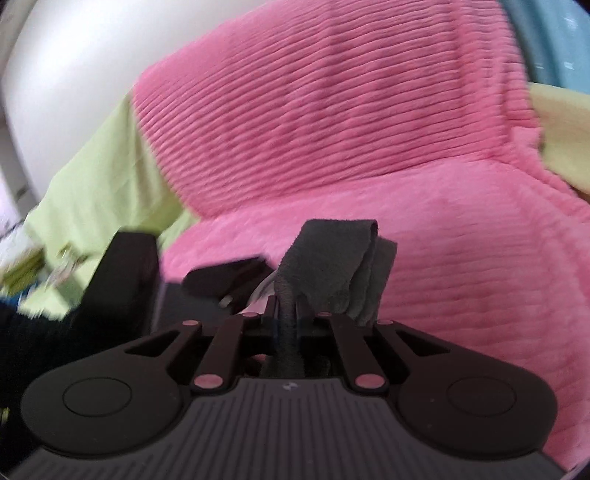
**Question:** i need the depth for the point at (66, 278)
Use m.
**Answer:** 0.555 m

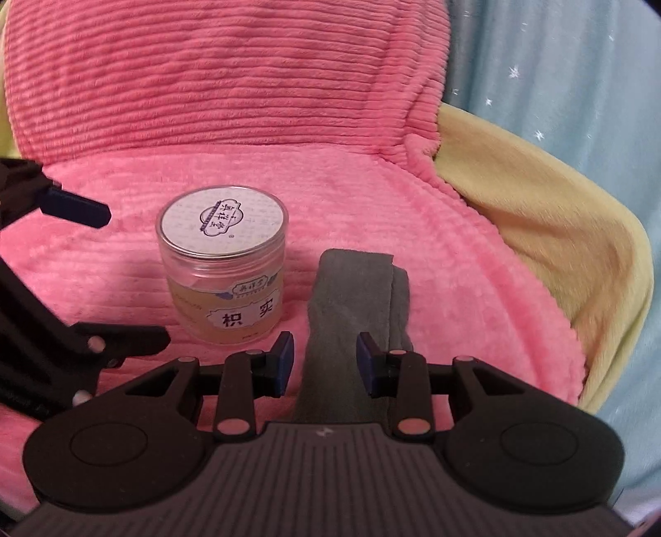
**Question:** i need the depth for the point at (412, 178)
Use m.
**Answer:** 0.446 m

